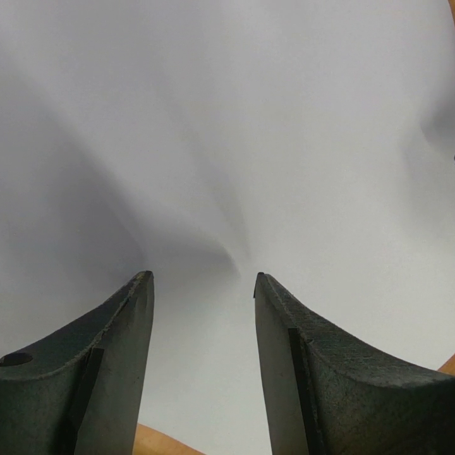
end effector lateral offset to the sheet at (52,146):
left 4.6 centimeters
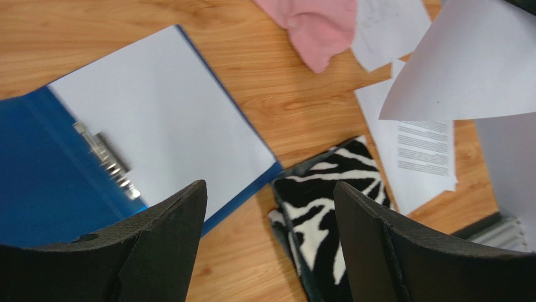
end effector lateral offset to the zebra cloth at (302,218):
right 4.8 centimeters
